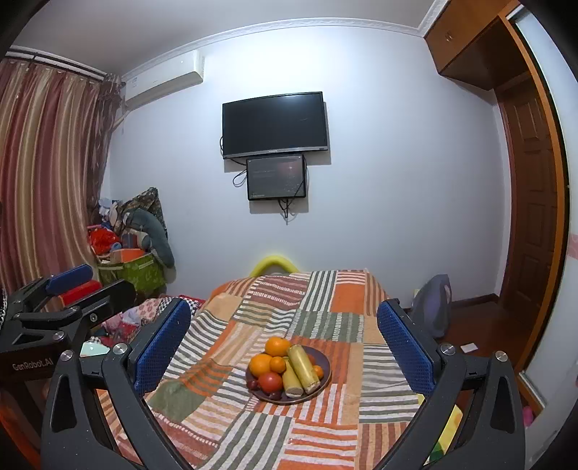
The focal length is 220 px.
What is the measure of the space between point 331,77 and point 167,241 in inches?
70.58

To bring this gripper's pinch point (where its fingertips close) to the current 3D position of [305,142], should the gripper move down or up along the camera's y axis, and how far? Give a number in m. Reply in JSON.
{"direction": "up", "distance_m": 0.668}

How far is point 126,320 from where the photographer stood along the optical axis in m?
0.907

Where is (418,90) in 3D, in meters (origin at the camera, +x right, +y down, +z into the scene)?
(1.044, -1.148, 1.191)

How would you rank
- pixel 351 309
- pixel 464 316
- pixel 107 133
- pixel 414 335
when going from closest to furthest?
pixel 414 335, pixel 351 309, pixel 464 316, pixel 107 133

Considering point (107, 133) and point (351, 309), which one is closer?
point (351, 309)

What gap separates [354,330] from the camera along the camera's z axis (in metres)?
0.592

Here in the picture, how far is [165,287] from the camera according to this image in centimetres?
179.7

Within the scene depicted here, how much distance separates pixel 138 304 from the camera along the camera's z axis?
111.3cm

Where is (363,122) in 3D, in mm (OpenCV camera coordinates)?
(559, -819, 1326)

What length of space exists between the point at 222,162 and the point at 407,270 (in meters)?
1.583

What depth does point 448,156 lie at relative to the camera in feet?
4.126

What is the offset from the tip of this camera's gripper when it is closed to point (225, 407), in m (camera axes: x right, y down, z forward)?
(-0.113, 0.293, 0.209)

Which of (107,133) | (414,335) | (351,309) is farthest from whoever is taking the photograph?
(107,133)

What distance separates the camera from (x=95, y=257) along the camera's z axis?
1319 mm

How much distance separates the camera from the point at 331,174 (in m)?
1.432

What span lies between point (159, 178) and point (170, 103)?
26.58 inches

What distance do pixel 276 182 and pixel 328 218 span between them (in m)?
0.422

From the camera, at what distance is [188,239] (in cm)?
167.3

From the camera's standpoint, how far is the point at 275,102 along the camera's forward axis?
52.03 inches

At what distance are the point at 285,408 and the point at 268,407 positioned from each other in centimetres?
3.1

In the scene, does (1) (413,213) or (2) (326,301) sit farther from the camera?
(1) (413,213)

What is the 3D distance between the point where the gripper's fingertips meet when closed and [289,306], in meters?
0.627

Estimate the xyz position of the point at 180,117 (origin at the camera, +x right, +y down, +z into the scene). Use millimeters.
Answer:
(-844, -1006, 1500)

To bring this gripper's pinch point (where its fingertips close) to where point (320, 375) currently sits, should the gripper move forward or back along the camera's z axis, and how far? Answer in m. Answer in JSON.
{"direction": "forward", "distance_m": 0.270}

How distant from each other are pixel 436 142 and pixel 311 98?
0.974 metres
